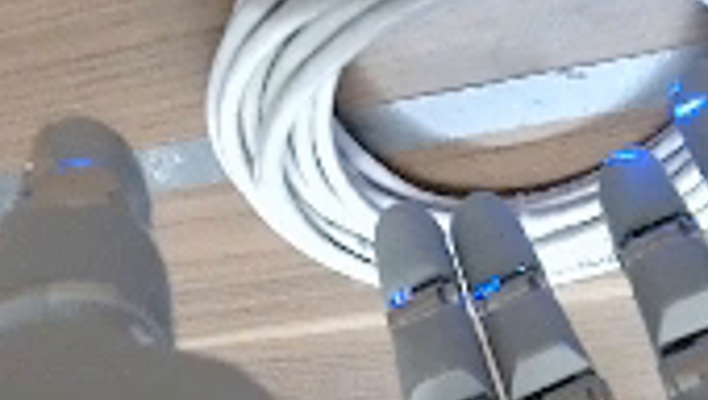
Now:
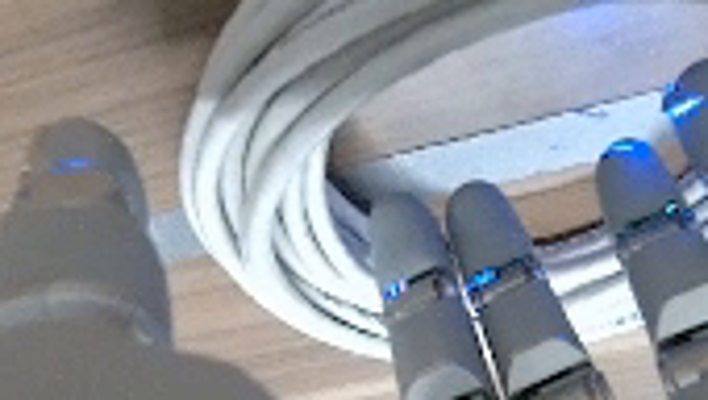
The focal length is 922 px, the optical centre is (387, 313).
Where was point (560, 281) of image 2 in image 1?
[538, 224]
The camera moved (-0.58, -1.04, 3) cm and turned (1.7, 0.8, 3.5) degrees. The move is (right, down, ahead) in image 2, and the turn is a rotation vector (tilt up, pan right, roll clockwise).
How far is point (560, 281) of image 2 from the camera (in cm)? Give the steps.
In image 1: (538, 224)
Lens distortion: small, but non-square pixels can throw off triangulation
Estimated depth ≈ 23.6 cm
